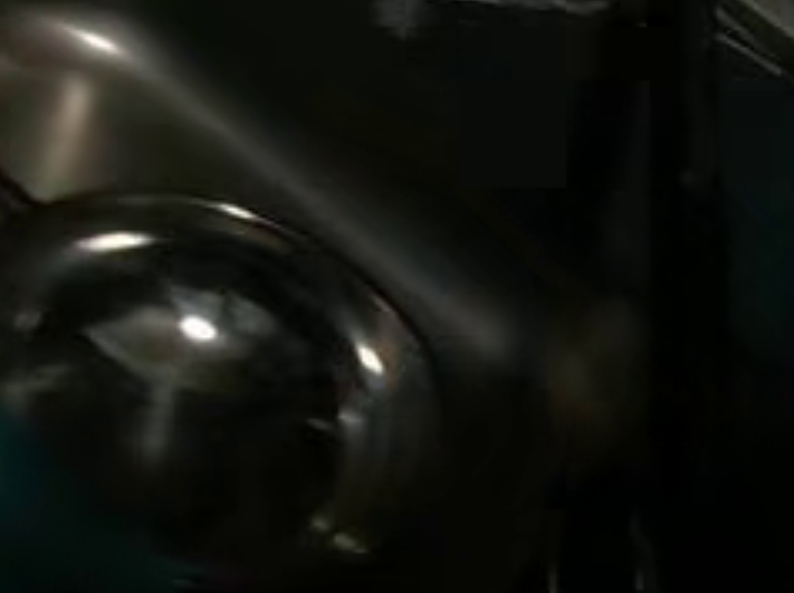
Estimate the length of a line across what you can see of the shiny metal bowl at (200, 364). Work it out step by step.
Physical size: about 16.1 cm
Endpoints: (17, 222), (401, 520)
Size in the image = sqrt((401 - 17)^2 + (520 - 222)^2) = 486 px
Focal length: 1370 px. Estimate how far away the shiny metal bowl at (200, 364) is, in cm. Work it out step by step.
Depth = focal length * physical size / size in the image = 1370 * 16.1 / 486 = 45.4 cm
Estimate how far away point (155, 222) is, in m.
0.469
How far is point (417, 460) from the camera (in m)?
0.478
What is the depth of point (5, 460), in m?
0.363
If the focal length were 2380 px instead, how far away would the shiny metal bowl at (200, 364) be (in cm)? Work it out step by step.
Depth = focal length * physical size / size in the image = 2380 * 16.1 / 486 = 78.8 cm
